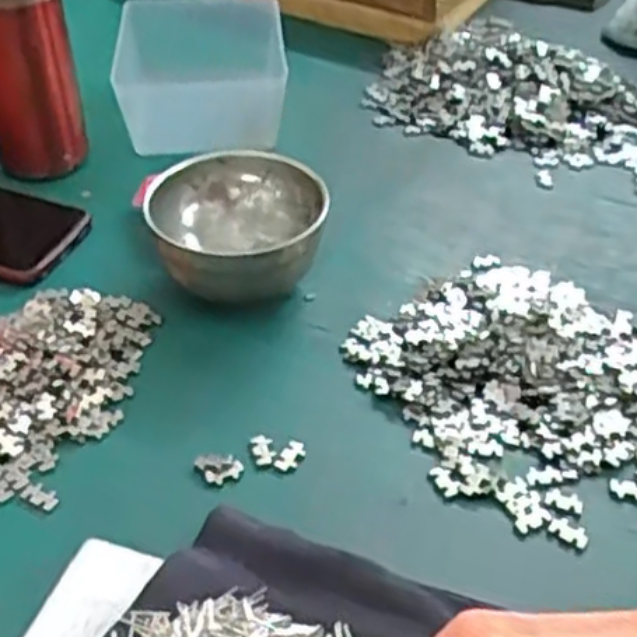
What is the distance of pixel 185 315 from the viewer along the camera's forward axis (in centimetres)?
55.4

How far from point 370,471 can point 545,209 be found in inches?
10.29

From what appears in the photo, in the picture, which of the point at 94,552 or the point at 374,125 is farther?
the point at 374,125

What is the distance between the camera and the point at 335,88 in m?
0.758

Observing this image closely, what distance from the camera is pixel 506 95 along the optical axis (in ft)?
2.333

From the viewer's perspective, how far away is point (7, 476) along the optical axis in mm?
467

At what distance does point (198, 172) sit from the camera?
581 mm

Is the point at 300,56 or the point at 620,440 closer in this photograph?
the point at 620,440

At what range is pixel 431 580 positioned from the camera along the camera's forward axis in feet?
1.379

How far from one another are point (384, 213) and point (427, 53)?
21.1 centimetres

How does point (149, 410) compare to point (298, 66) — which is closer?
point (149, 410)

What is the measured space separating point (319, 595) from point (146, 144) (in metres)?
0.392

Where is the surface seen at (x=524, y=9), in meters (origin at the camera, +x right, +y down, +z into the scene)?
(0.199, -0.298, 0.872)

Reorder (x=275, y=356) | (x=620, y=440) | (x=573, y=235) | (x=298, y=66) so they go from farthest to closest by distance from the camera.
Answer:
(x=298, y=66)
(x=573, y=235)
(x=275, y=356)
(x=620, y=440)

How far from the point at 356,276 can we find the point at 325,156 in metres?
0.124

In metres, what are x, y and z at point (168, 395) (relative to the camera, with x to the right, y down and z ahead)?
(-0.082, 0.042, 0.510)

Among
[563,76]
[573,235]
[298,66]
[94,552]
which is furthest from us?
[298,66]

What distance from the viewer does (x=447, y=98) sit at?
71.6 cm

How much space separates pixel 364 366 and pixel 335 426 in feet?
0.151

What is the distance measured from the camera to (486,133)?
696mm

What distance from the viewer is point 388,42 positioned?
82.1 centimetres

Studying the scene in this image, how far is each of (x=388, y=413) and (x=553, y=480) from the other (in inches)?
3.61

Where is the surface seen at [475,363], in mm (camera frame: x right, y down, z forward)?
(86, 24, 512)
